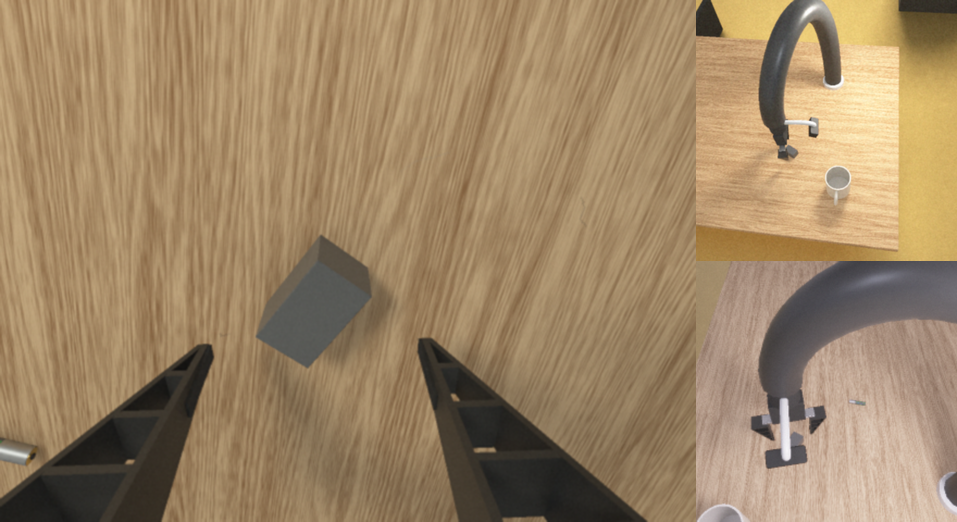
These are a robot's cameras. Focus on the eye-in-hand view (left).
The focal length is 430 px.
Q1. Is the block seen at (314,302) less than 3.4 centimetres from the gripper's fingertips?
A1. Yes.

